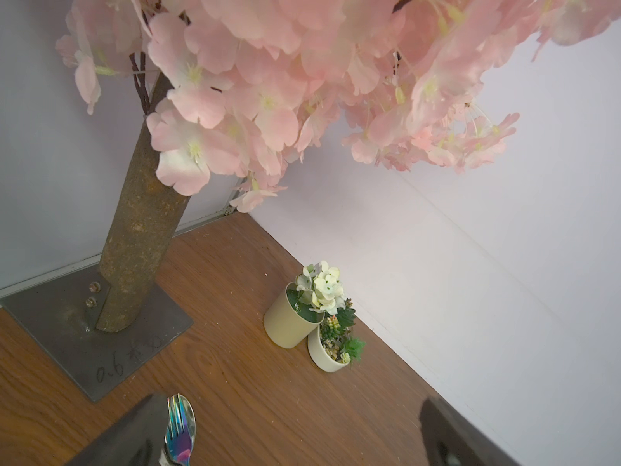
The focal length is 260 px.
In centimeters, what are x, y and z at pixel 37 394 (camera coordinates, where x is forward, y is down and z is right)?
(21.4, 14.0, -25.5)

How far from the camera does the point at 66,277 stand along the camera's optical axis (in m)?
0.290

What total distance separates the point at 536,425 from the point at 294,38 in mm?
880

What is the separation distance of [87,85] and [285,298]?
34.3 cm

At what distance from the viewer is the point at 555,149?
494 mm

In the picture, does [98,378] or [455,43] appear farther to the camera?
[98,378]

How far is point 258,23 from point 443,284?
62.3cm

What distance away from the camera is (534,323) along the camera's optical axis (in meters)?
0.573

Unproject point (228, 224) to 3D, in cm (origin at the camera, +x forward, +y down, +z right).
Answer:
(60.1, -1.6, -19.5)

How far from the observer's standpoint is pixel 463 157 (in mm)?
259

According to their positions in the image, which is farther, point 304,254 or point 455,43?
point 304,254

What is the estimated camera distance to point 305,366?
0.445 meters

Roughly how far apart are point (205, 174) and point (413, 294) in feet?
1.953

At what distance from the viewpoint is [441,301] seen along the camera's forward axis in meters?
0.612

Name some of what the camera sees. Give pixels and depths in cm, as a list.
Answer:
- rainbow fork (179, 431): 25.7 cm
- steel base plate (79, 322): 27.0 cm

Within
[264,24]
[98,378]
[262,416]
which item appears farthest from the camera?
[262,416]

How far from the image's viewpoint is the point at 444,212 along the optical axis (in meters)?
0.569

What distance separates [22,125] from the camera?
0.211 metres
